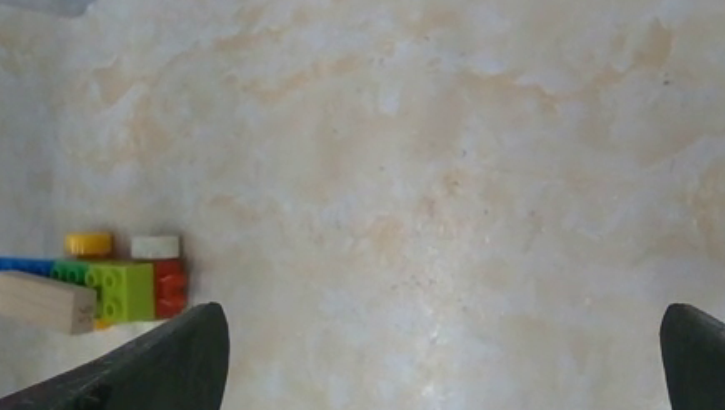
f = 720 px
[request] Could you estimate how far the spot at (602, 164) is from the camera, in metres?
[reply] ~0.305 metres.
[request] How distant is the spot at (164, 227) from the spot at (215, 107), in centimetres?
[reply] ~8.5 centimetres.
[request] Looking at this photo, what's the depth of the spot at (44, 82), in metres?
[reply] ~0.538 metres.
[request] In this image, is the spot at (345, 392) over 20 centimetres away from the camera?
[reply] Yes.
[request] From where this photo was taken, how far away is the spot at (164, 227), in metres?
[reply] ~0.469 metres.
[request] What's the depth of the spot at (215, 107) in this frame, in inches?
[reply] ~17.4 inches.
